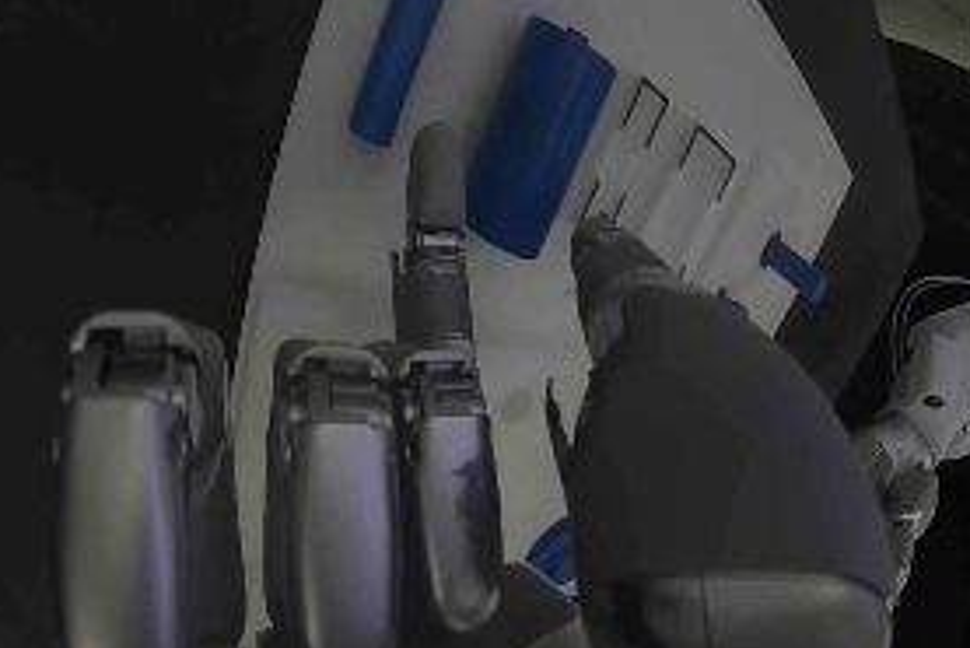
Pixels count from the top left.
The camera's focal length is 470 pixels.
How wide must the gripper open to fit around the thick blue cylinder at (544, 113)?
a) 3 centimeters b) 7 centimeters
a
